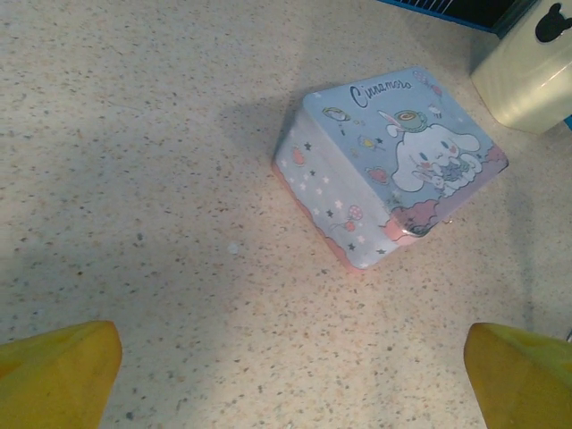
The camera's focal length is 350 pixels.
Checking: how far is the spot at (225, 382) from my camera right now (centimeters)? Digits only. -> 20.7
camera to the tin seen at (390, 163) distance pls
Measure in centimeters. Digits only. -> 24.9
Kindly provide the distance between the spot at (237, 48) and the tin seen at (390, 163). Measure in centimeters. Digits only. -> 22.6
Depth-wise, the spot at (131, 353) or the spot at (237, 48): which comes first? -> spot at (131, 353)
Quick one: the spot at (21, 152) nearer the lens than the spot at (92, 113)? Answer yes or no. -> Yes.
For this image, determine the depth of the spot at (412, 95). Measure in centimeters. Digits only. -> 30.5
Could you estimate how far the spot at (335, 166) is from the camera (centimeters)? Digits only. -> 24.3
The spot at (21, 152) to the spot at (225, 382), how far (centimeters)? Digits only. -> 20.2
